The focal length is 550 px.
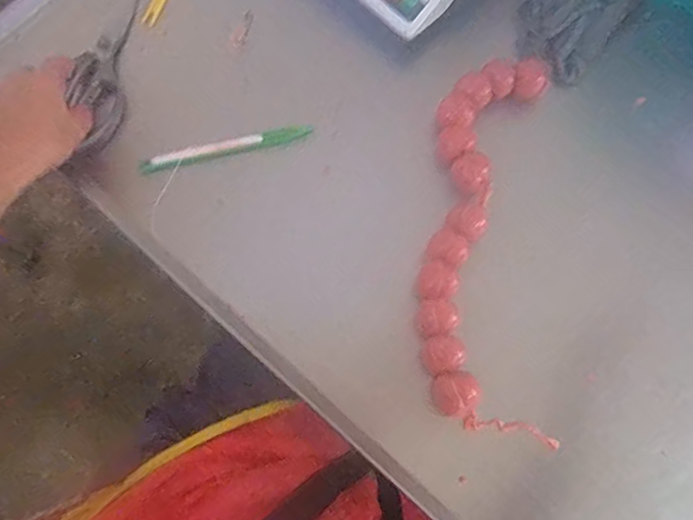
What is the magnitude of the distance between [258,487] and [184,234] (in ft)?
0.82

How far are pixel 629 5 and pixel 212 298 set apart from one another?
519 millimetres

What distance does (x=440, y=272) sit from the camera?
497 mm

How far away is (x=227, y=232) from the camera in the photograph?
56.7 centimetres

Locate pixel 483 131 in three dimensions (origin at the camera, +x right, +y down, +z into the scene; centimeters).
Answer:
(15.2, -14.2, 61.0)

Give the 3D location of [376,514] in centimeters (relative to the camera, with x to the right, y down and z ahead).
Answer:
(2.9, 24.7, 53.3)

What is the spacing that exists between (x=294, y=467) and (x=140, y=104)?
1.308 ft

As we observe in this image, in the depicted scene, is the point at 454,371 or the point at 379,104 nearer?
the point at 454,371

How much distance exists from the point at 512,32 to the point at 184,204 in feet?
1.34

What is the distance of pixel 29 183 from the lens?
46.0cm

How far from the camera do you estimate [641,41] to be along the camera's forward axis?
1.897 ft

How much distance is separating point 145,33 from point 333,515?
0.53 meters

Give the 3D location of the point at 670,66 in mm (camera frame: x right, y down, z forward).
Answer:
(340, -204, 579)

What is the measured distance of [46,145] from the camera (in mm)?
466

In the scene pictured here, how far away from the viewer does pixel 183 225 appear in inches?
21.59

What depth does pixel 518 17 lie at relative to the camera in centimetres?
61.8

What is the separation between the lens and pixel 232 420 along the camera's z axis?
20.61 inches

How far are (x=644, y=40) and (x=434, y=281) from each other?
13.80 inches

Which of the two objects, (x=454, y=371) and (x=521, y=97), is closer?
(x=454, y=371)

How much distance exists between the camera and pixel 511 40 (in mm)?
619

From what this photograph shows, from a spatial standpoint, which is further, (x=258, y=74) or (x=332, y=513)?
(x=258, y=74)
